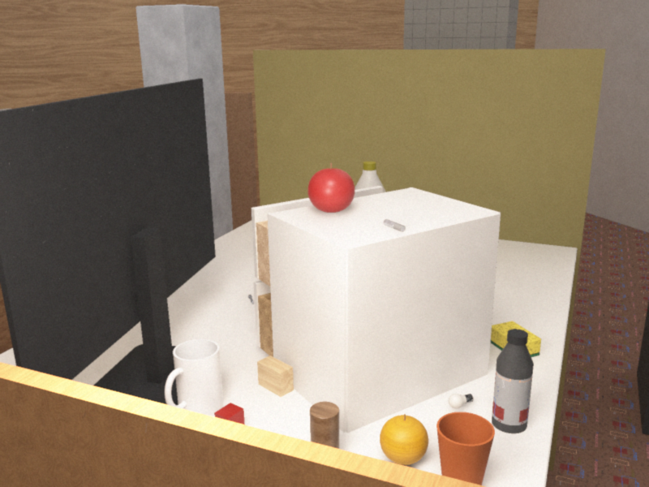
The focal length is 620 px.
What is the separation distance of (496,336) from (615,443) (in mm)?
1260

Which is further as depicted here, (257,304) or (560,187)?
(560,187)

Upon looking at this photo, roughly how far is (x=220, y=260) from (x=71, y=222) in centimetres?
86.2

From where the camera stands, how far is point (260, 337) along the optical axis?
3.984 ft

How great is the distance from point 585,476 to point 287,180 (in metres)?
1.362

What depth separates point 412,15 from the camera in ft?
8.407

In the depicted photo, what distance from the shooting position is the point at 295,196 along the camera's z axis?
2103 millimetres

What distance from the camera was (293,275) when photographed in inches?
40.10

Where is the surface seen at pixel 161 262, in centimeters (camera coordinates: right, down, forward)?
(-28.1, 3.3, 107.8)

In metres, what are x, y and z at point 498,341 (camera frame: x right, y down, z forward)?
(0.341, 0.191, 1.221)

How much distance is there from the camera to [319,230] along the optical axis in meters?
0.963

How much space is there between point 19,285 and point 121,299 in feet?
0.795

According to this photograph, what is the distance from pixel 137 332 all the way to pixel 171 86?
0.519m

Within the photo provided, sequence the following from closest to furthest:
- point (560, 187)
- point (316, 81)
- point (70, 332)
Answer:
1. point (70, 332)
2. point (560, 187)
3. point (316, 81)

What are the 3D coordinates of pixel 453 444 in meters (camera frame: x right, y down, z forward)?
(0.168, 0.260, 0.808)

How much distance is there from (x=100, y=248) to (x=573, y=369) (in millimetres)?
2257

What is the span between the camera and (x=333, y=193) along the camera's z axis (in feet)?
3.326

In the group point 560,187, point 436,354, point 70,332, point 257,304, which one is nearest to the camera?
point 70,332

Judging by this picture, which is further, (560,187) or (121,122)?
(560,187)

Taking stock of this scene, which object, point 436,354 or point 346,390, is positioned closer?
point 346,390

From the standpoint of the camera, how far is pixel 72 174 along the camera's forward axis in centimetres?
86.3

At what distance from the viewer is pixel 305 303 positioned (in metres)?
1.001

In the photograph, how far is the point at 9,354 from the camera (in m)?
1.229
